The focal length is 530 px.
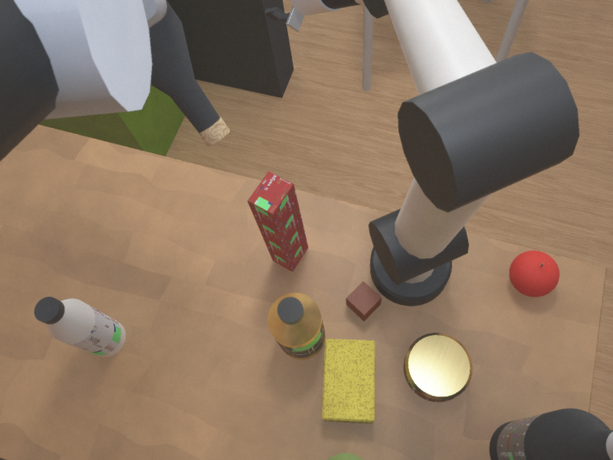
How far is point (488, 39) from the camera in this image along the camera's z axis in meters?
1.720

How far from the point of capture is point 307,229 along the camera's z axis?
0.804 m

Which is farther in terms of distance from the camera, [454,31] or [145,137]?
[145,137]

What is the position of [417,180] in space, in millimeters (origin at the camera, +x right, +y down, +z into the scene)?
(88, -39, 417)

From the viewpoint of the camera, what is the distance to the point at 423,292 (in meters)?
0.714

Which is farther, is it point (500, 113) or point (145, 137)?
point (145, 137)

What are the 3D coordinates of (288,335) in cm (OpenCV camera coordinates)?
(-2.1, 12.5, 62.8)

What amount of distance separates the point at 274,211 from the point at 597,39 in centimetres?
156.5

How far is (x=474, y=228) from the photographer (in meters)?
1.466

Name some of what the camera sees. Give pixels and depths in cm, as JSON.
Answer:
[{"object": "can", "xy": [437, 367], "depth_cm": 67.4}, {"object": "block", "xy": [363, 300], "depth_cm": 71.7}, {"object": "box", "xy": [280, 220], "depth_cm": 62.5}, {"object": "bottle", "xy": [296, 325], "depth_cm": 62.0}]

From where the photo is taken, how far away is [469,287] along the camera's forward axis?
74.6 cm

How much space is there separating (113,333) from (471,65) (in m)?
0.573

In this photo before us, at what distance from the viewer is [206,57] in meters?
1.624

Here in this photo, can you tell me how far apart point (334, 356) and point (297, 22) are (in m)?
0.499

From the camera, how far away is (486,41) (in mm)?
1717

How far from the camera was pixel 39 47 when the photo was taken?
0.243m

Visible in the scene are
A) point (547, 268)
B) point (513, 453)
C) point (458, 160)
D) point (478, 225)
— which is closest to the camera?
point (458, 160)

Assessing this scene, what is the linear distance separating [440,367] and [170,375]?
1.201ft
